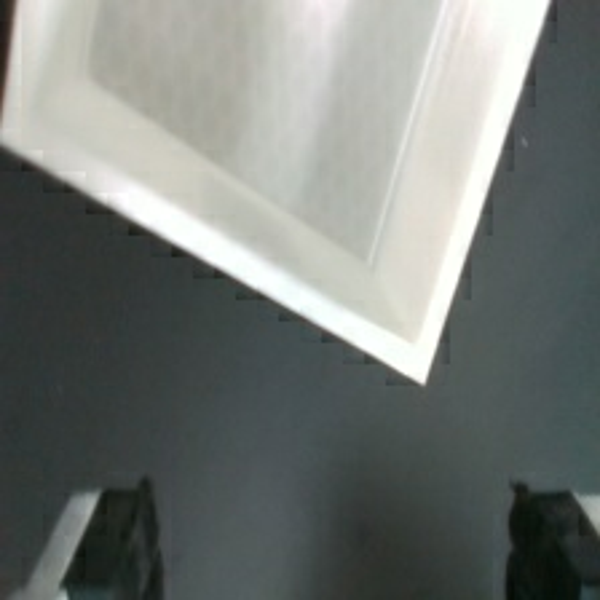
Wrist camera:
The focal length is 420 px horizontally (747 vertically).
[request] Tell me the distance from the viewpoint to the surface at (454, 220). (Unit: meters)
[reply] 0.115 meters
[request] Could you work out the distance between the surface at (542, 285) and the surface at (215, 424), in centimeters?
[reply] 13.3 centimeters
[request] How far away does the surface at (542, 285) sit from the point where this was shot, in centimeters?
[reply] 17.2 centimeters
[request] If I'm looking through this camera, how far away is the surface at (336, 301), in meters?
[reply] 0.105 meters
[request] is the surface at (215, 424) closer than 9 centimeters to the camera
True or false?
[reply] false
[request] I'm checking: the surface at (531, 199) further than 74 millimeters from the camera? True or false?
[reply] true
